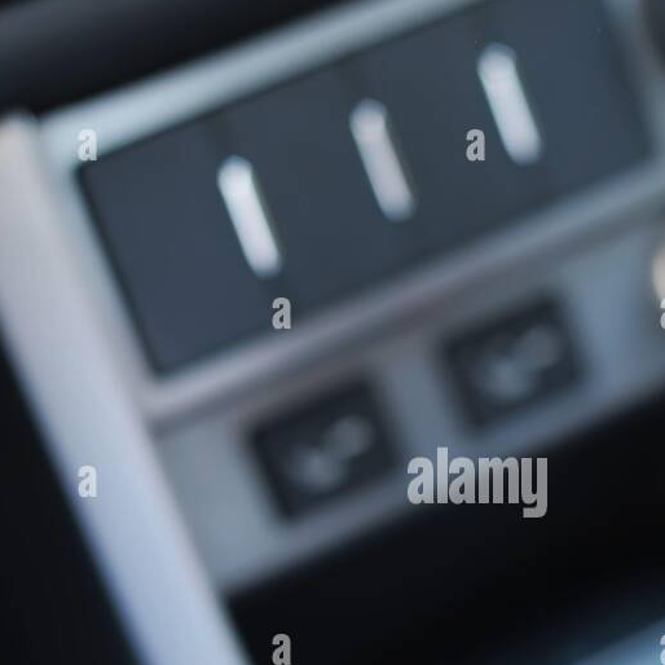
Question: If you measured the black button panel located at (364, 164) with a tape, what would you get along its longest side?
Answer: 11.3 cm

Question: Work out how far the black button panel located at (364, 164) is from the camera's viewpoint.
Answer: 51.1 cm

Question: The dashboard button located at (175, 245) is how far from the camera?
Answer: 50.3 cm

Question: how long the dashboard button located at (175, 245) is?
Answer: 4.5 cm

